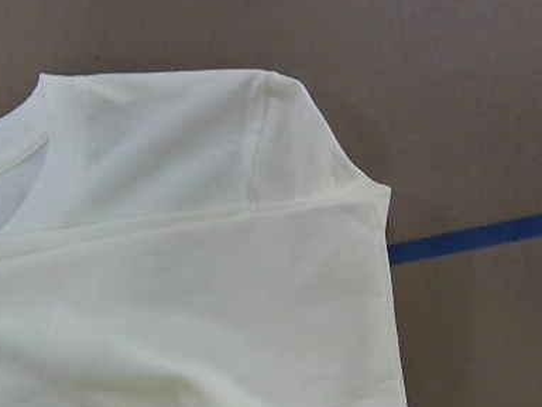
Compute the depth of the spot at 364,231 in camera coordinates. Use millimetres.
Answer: 315
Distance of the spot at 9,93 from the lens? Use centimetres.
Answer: 37.8
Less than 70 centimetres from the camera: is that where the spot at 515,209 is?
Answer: yep
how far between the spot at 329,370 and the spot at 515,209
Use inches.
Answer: 4.6
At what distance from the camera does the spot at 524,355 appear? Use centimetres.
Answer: 29.7
